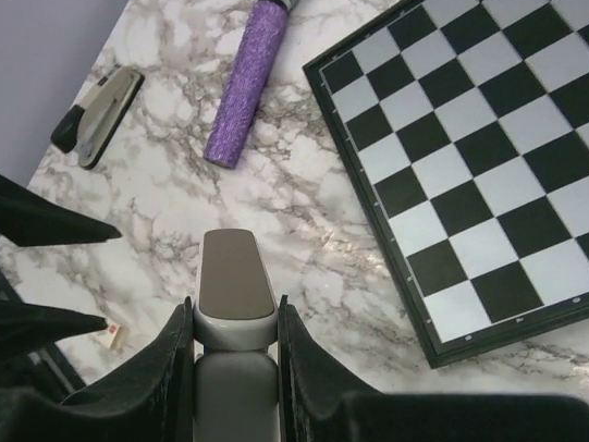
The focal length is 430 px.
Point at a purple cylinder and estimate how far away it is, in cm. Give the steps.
Location: (267, 24)
Endpoints: (230, 77), (263, 88)
Span in pixels = sqrt((263 - 230)^2 + (88 - 77)^2) = 35 px
Physical span ≈ 3.8 cm
Depth = focal length * physical span / span in pixels = 430 * 3.8 / 35 = 46.7 cm
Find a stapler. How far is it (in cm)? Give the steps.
Location: (87, 127)
Endpoints: (73, 149), (121, 66)
Span in pixels = sqrt((121 - 73)^2 + (149 - 66)^2) = 96 px
Physical span ≈ 13.2 cm
Depth = focal length * physical span / span in pixels = 430 * 13.2 / 96 = 59.1 cm
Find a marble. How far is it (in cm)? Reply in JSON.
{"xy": [289, 193], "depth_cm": 43.5}
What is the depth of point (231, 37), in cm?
53.2
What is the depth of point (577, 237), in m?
0.28
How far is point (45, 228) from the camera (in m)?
0.27
